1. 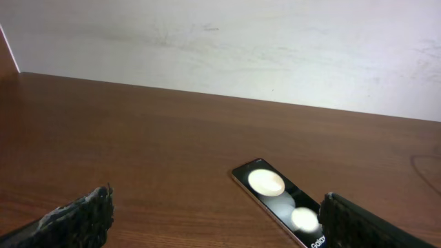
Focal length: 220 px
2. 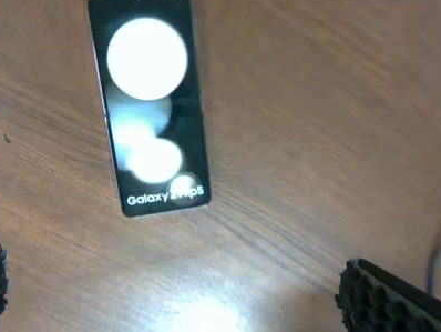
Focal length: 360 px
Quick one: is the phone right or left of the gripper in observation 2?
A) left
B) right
A
